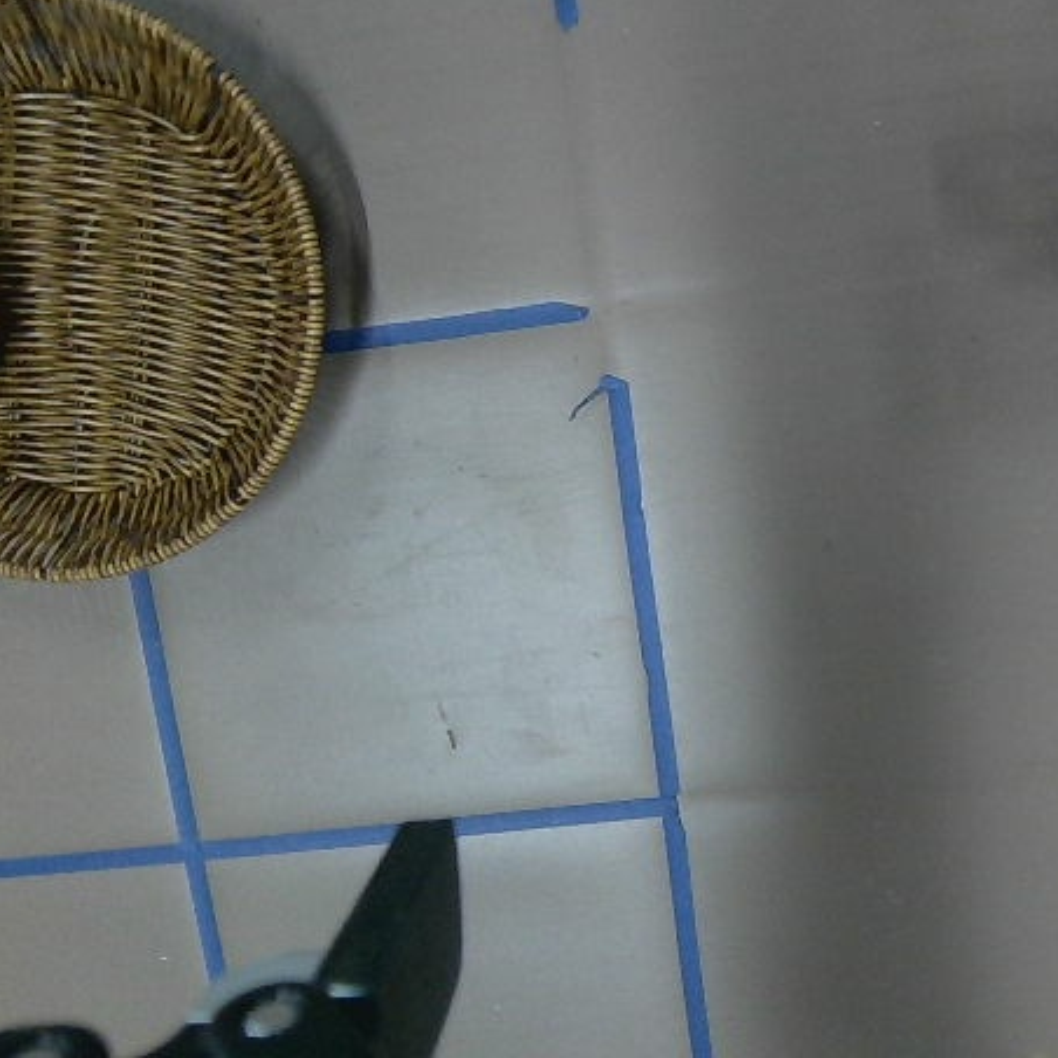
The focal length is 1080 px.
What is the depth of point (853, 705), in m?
0.51
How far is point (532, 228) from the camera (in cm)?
47.8
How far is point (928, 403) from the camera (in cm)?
48.4
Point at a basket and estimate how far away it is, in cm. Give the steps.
Pixel: (106, 174)
Opposite edges: (124, 3), (124, 572)
Span in pixels = 572 - 3 = 569 px
Real span ≈ 23.3 cm
Distance from the camera = focal length * real span / span in pixels = 1080 * 23.3 / 569 = 44.2 cm
